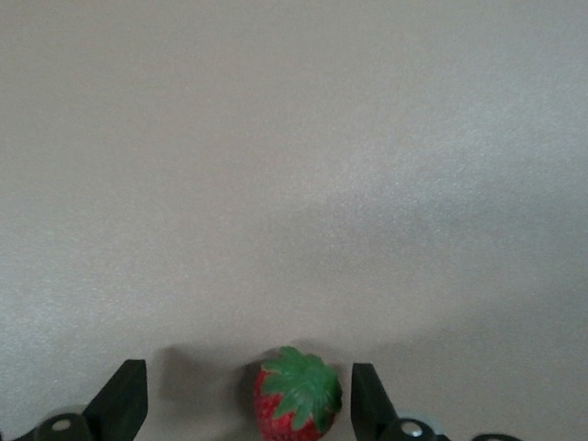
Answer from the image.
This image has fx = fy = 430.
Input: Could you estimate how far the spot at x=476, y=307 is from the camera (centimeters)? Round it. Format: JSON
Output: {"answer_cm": 17}
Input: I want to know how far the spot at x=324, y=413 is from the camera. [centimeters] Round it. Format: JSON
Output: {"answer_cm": 13}
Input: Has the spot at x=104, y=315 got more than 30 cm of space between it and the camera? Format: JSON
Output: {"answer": false}
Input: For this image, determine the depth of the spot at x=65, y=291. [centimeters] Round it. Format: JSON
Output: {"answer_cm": 16}
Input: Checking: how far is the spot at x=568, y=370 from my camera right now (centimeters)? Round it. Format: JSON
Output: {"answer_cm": 17}
